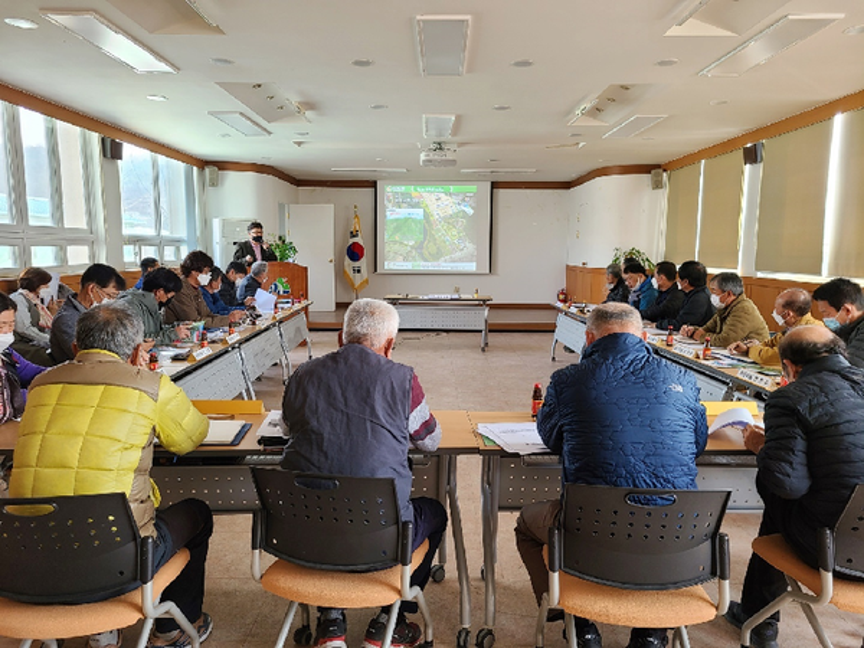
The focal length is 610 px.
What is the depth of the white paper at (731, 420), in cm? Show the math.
Endpoints: (708, 427), (754, 420)
Real size ~ 18.0 cm
Size in pixels = sqrt((754 - 708)**2 + (427 - 420)**2) = 47 px
Distance = focal length * real size / size in pixels = 610 * 18.0 / 47 = 233.6 cm
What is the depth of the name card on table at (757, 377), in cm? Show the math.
Endpoints: (738, 370), (777, 386)
Real size ~ 23.9 cm
Size in pixels = sqrt((777 - 738)**2 + (386 - 370)**2) = 42 px
Distance = focal length * real size / size in pixels = 610 * 23.9 / 42 = 347.1 cm
